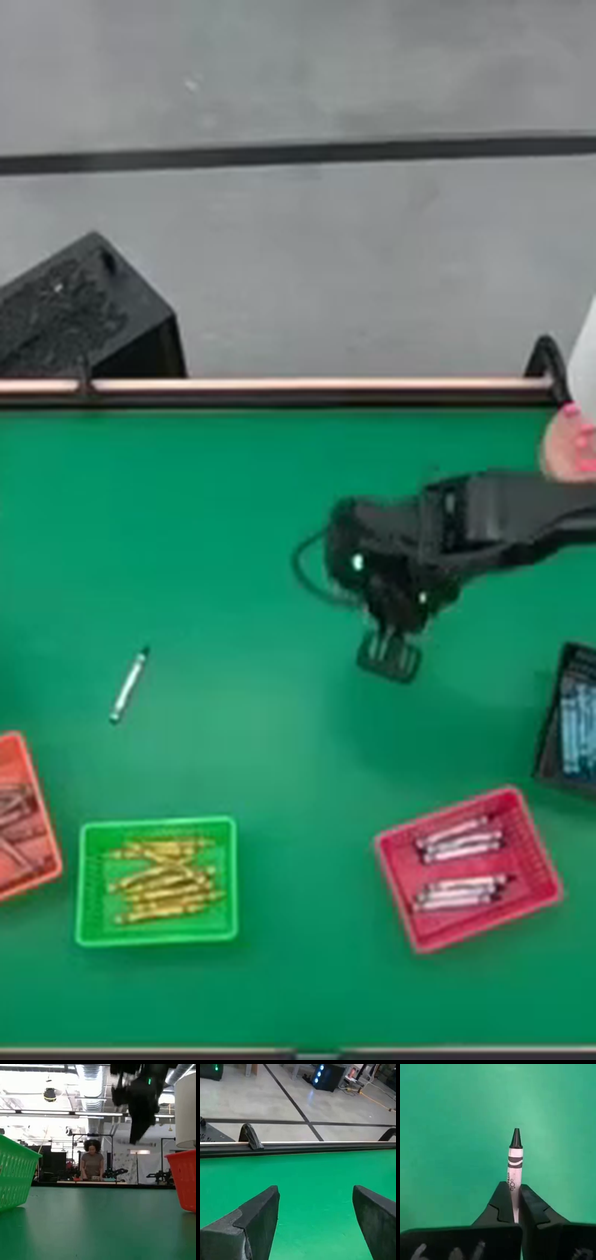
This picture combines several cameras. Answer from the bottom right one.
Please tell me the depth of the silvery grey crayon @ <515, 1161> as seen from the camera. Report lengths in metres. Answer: 0.099 meters.
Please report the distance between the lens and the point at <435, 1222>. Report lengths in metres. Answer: 0.228 meters.
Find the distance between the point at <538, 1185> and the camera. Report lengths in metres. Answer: 0.219 meters.
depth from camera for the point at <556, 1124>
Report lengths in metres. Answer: 0.218 meters.
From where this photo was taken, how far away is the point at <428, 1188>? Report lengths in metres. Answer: 0.229 meters.
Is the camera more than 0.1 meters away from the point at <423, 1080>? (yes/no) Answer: Yes.
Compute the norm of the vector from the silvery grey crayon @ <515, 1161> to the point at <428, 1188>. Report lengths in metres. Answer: 0.168 meters.
